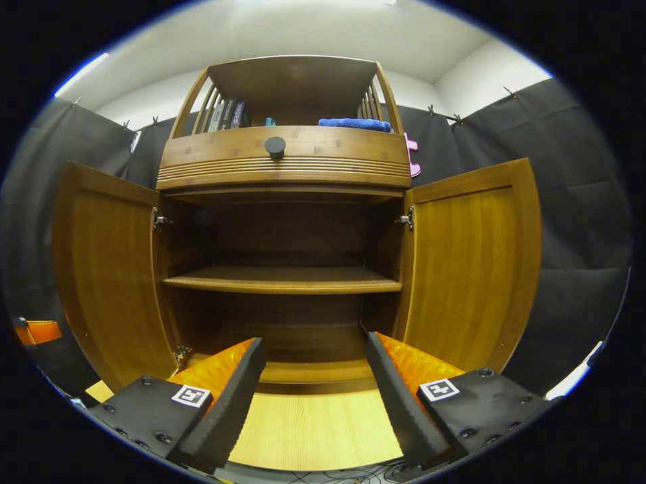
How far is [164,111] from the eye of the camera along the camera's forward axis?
0.805 meters

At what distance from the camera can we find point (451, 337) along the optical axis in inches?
11.20

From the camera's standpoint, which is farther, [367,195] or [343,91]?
[343,91]

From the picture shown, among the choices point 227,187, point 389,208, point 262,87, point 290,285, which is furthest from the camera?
point 262,87

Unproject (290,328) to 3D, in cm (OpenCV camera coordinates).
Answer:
(-12.6, 39.0, 78.6)

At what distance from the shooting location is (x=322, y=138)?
41.3 centimetres

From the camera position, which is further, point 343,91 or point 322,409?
point 343,91

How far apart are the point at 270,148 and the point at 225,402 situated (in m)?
0.408

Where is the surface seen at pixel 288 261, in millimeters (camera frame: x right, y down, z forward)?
(-130, 82, 798)

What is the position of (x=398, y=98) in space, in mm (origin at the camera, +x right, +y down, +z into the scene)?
(512, -1062, 1044)

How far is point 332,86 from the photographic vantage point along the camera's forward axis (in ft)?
2.080

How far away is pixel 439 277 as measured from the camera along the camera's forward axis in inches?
13.47

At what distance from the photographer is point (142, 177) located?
0.769 m

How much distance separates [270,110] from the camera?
2.534 ft

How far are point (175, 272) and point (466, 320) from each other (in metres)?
0.625

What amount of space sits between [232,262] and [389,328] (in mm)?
616

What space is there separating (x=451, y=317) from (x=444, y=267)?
0.100 m

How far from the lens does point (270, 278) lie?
51.1cm

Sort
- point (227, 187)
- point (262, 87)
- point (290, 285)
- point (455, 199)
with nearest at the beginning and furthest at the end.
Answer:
point (455, 199) < point (227, 187) < point (290, 285) < point (262, 87)

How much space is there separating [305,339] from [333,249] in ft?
1.283

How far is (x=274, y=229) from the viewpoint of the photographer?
31.39 inches

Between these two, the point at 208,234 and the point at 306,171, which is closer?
the point at 306,171

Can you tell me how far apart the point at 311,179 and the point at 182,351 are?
58.5cm
